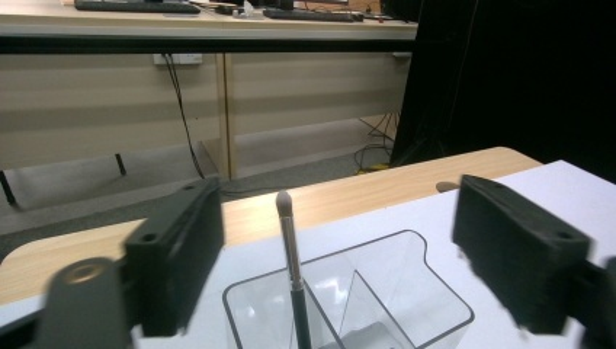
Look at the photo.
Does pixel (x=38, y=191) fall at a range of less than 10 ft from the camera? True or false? true
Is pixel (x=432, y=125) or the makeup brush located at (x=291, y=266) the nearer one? makeup brush located at (x=291, y=266)
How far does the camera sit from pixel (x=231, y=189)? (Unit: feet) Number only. 5.2
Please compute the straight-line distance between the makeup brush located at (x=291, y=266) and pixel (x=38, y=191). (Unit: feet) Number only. 5.8
